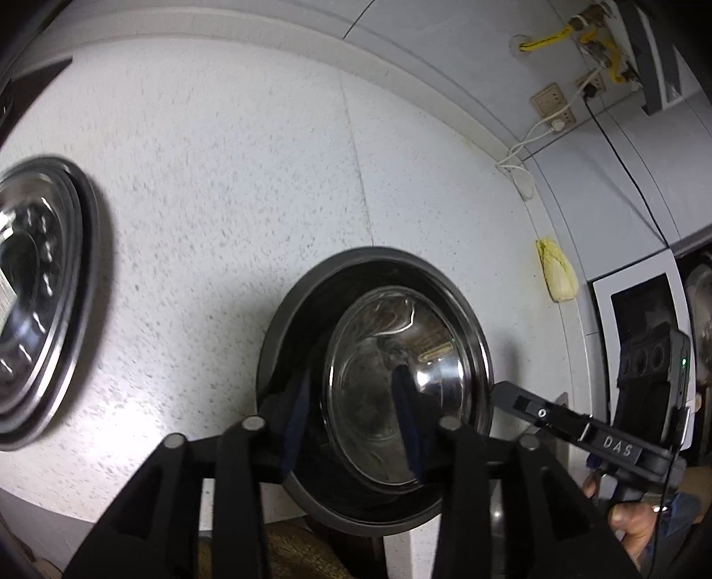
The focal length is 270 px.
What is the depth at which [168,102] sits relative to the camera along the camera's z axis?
6.26 inches

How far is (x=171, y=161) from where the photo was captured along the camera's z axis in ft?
0.499

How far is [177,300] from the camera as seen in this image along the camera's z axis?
0.134 meters

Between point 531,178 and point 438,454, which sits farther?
point 531,178

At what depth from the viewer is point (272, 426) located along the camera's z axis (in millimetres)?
75

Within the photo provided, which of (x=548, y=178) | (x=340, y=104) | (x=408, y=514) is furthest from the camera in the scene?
(x=548, y=178)

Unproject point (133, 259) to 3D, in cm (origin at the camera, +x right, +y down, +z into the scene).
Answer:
(-13.3, -2.4, 12.4)

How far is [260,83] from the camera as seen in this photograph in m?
0.223

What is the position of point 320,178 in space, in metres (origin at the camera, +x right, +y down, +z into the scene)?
(-0.029, -0.105, 0.220)

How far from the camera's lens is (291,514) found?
0.433 ft

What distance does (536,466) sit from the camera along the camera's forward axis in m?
0.053

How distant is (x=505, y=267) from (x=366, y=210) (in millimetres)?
253

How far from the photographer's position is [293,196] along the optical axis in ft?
0.655

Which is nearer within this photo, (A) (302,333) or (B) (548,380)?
(A) (302,333)

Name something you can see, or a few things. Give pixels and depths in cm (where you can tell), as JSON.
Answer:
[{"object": "steel bowl", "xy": [392, 392]}, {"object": "yellow-white leafy vegetable", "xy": [556, 272], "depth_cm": 44.2}, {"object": "dark-rimmed plate", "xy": [289, 312], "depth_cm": 12.5}, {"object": "counter", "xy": [223, 178], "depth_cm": 17.2}]

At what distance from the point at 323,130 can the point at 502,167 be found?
0.522m

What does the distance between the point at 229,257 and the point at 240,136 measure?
12.0 cm

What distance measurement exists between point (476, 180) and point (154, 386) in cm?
51.3
